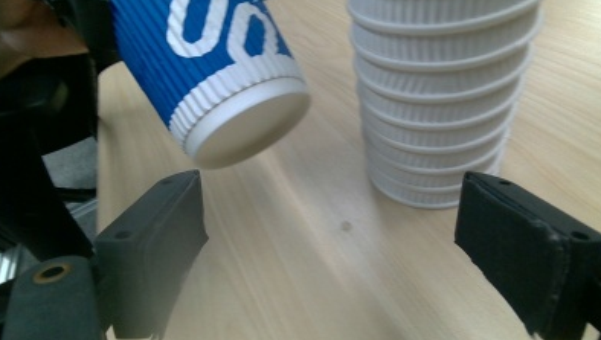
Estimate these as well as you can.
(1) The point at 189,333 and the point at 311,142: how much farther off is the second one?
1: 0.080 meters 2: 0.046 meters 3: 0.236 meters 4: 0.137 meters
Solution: 1
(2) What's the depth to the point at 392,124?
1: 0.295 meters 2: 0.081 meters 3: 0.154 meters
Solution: 3
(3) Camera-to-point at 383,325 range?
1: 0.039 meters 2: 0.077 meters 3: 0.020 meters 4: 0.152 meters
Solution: 4
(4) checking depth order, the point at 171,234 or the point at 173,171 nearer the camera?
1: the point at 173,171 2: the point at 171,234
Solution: 2
